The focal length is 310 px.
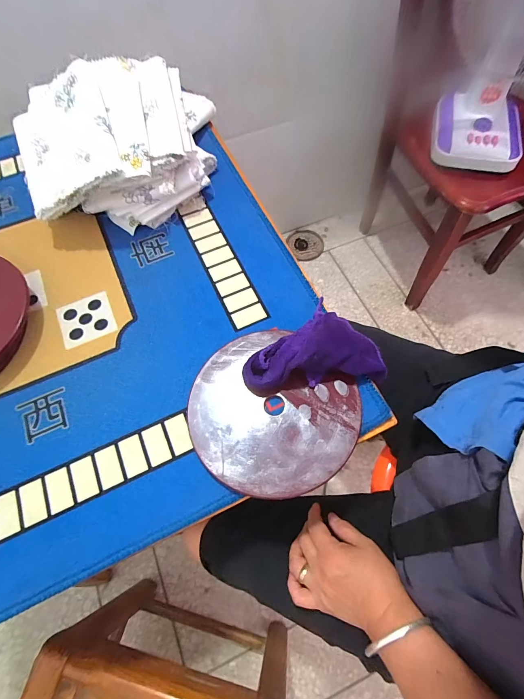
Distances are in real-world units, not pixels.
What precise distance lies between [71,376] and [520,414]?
1.532 feet

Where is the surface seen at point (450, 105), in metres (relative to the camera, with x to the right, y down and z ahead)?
(0.460, -0.589, 0.774)

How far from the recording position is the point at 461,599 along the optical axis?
241 millimetres

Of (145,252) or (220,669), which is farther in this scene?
(220,669)

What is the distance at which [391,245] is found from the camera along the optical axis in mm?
1247

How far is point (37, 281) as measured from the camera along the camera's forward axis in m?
0.44

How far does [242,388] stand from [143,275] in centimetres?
21.4

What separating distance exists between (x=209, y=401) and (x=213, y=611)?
752 mm

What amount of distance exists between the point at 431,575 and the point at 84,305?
0.49m

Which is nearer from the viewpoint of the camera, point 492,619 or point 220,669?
point 492,619

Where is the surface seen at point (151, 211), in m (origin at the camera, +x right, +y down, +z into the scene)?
(-0.148, -0.186, 0.453)

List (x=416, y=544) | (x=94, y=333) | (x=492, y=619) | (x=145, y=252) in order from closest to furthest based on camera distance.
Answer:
(x=492, y=619)
(x=416, y=544)
(x=94, y=333)
(x=145, y=252)

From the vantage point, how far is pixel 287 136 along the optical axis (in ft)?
3.55

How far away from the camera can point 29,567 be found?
0.29 meters

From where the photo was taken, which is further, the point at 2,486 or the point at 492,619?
the point at 2,486

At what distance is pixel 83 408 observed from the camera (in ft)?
1.18

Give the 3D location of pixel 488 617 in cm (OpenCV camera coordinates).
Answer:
(17.6, 20.8, 21.9)

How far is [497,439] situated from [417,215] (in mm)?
781

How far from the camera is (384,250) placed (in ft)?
4.10

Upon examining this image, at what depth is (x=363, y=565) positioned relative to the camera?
311 mm

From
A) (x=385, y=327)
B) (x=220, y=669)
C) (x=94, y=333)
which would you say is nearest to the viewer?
(x=94, y=333)

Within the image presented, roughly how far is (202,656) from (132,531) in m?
0.71

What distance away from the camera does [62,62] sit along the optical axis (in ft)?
2.46
